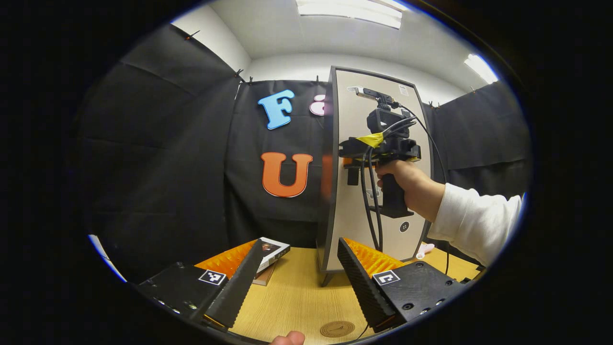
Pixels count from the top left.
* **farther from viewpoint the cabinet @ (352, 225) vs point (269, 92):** point (269, 92)
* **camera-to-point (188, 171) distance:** 0.601 metres
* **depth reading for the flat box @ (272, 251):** 0.533 metres
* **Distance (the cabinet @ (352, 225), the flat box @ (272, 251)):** 0.349 metres
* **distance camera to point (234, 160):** 0.865 metres
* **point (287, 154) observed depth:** 0.898 metres
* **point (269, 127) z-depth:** 0.933 metres
